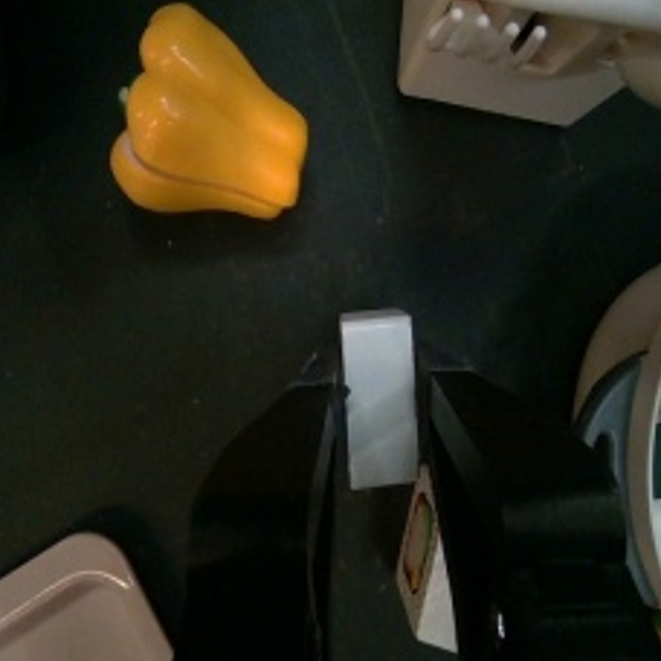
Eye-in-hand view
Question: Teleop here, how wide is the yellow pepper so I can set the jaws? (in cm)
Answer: 5.4 centimetres

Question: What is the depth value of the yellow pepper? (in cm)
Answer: 13.8 centimetres

